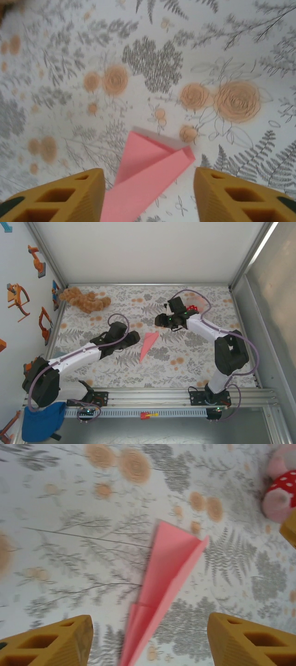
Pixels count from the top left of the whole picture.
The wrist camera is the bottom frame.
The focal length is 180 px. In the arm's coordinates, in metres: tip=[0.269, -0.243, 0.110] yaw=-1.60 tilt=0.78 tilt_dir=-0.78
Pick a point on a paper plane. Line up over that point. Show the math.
Paper plane: at (167, 578)
Where the gripper would land: (92, 599)
Gap right in the picture ≈ 0.091 m
Gap up in the picture ≈ 0.019 m
Picture right, in the arm's axes = (cos(yaw), sin(yaw)) = (cos(-1.60), sin(-1.60)) = (-0.029, -1.000)
Picture up, in the arm's axes = (-sin(yaw), cos(yaw)) = (1.000, -0.029)
Move = gap right × picture right + gap up × picture up = 0.091 × (-0.029, -1.000) + 0.019 × (1.000, -0.029) = (0.016, -0.092) m
Target = tip + move = (0.269, -0.243) + (0.016, -0.092) = (0.285, -0.335) m
Length of the move = √(0.016² + (-0.092)²) = 0.093 m
Lined up before moving (within 0.02 m)? 0.093 ≥ 0.02, so no
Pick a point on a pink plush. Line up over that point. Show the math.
Pink plush: at (281, 495)
Where the gripper would land: (92, 599)
Gap right in the picture ≈ 0.322 m
Gap up in the picture ≈ 0.159 m
Picture right, in the arm's axes = (cos(yaw), sin(yaw)) = (cos(-1.60), sin(-1.60)) = (-0.029, -1.000)
Picture up, in the arm's axes = (-sin(yaw), cos(yaw)) = (1.000, -0.029)
Move = gap right × picture right + gap up × picture up = 0.322 × (-0.029, -1.000) + 0.159 × (1.000, -0.029) = (0.150, -0.327) m
Target = tip + move = (0.269, -0.243) + (0.150, -0.327) = (0.419, -0.570) m
Length of the move = √(0.150² + (-0.327)²) = 0.360 m
Lined up before moving (within 0.02 m)? 0.360 ≥ 0.02, so no
